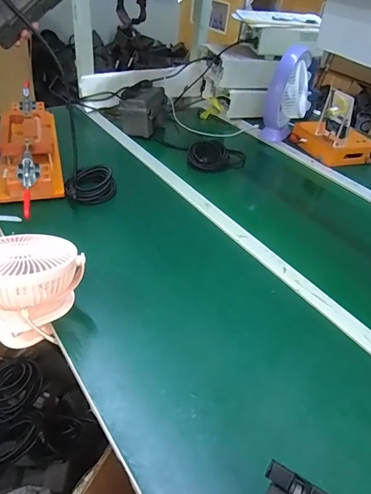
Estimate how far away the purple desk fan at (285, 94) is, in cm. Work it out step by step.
Edge pixels: (298, 45), (278, 142)
Real size: about 31.0 cm
Size in pixels = sqrt((298 - 278)^2 + (142 - 45)^2) = 99 px
Focal length: about 370 px
Distance = focal length * real size / size in pixels = 370 * 31.0 / 99 = 115.9 cm
